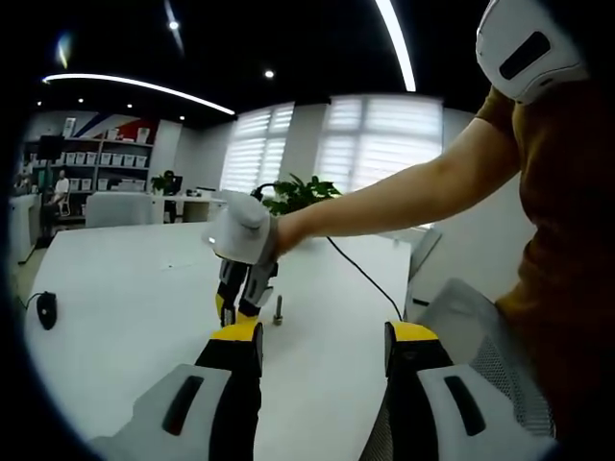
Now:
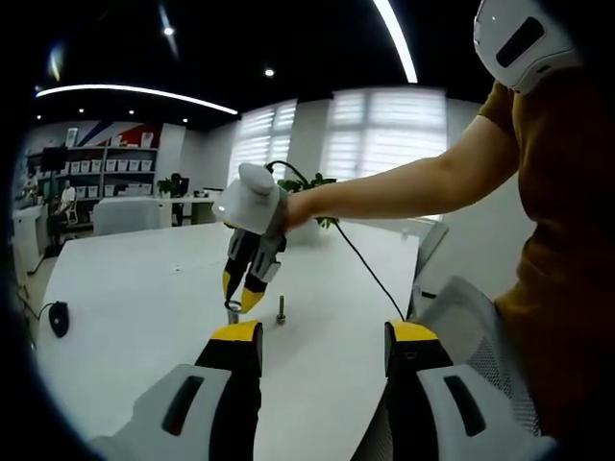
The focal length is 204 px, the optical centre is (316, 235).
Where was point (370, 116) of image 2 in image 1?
[366, 122]
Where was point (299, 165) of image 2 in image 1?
[293, 169]
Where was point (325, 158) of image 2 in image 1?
[319, 163]
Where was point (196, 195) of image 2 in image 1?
[189, 194]
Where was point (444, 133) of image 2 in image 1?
[439, 141]
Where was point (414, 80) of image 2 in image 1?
[413, 88]
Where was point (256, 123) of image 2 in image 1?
[252, 124]
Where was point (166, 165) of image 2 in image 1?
[161, 162]
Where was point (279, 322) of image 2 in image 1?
[276, 322]
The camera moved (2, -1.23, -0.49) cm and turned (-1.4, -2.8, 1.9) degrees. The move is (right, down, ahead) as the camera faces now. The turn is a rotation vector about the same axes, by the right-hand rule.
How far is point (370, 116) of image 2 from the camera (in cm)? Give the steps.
Match in image 1: (366, 122)
Lens distortion: too large to triangulate
Depth by eye: about 242.2 cm
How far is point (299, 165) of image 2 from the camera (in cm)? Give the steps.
Match in image 1: (293, 169)
Lens distortion: small
Corrected for the turn = (293, 169) rotated by (1.4, 2.8, -1.9) degrees = (301, 164)
Parallax in x = 301 - 299 = 2 px, too small to triangulate
Depth by eye: about 306.1 cm
